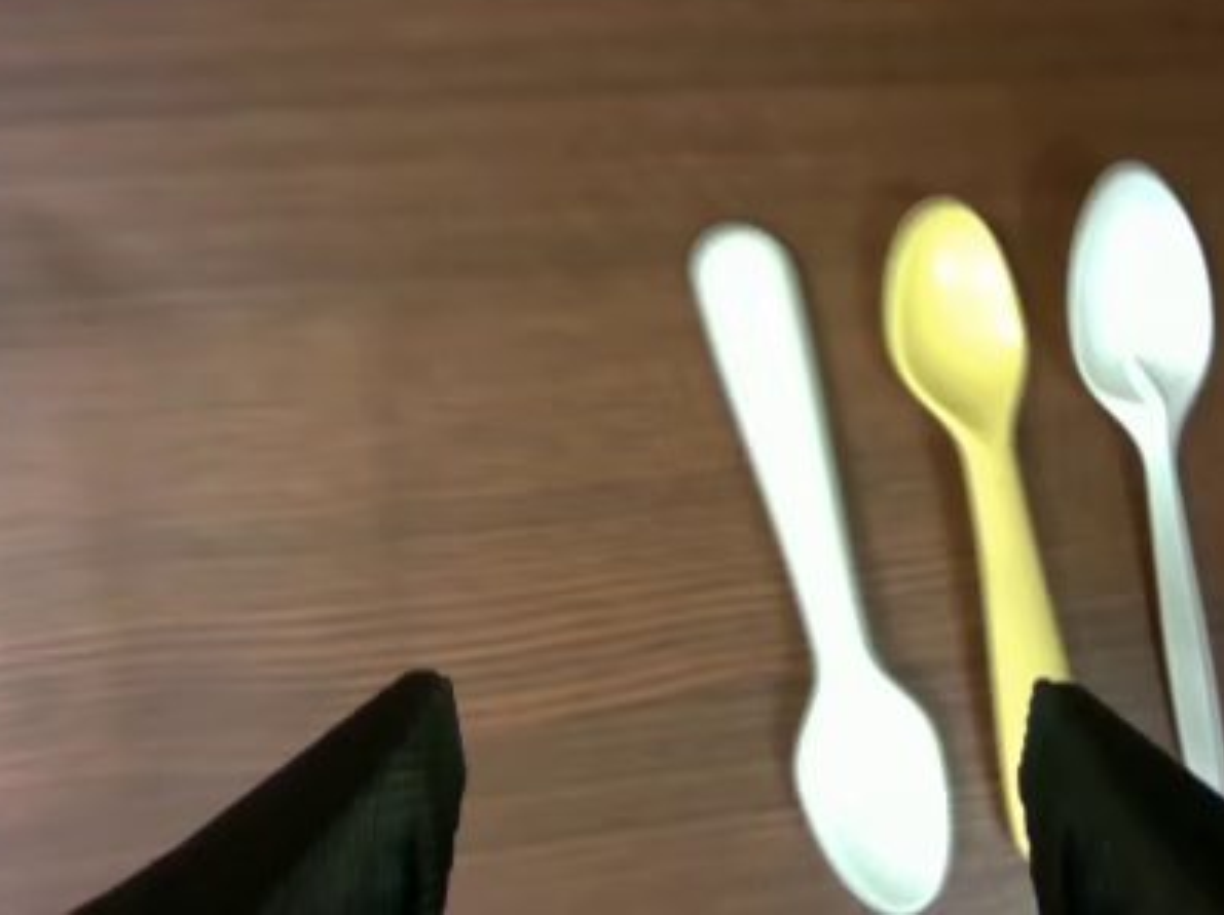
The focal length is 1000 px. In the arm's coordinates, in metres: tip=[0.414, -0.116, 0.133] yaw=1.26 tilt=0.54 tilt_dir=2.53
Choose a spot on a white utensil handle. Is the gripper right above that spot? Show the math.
White utensil handle: pixel (738, 263)
Spot straight below the gripper: (635, 560)
Gap right in the picture ≈ 0.024 m
Gap up in the picture ≈ 0.070 m
Picture right, in the arm's axes = (cos(yaw), sin(yaw)) = (cos(1.26), sin(1.26)) = (0.306, 0.952)
Picture up, in the arm's axes = (-sin(yaw), cos(yaw)) = (-0.952, 0.306)
Move = gap right × picture right + gap up × picture up = 0.024 × (0.306, 0.952) + 0.070 × (-0.952, 0.306) = (-0.059, 0.044) m
New position = tip + move = (0.414, -0.116) + (-0.059, 0.044) = (0.355, -0.072) m
Length of the move = √((-0.059)² + 0.044²) = 0.074 m
Lined up (within 0.02 m)? 0.074 ≥ 0.02, so no
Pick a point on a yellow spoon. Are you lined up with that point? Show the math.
Yellow spoon: pixel (957, 346)
Spot straight below the gripper: (635, 560)
Gap right in the picture ≈ 0.074 m
Gap up in the picture ≈ 0.050 m
Picture right, in the arm's axes = (cos(yaw), sin(yaw)) = (cos(1.26), sin(1.26)) = (0.306, 0.952)
Picture up, in the arm's axes = (-sin(yaw), cos(yaw)) = (-0.952, 0.306)
Move = gap right × picture right + gap up × picture up = 0.074 × (0.306, 0.952) + 0.050 × (-0.952, 0.306) = (-0.025, 0.086) m
New position = tip + move = (0.414, -0.116) + (-0.025, 0.086) = (0.389, -0.030) m
Length of the move = √((-0.025)² + 0.086²) = 0.090 m
Lined up (within 0.02 m)? 0.090 ≥ 0.02, so no
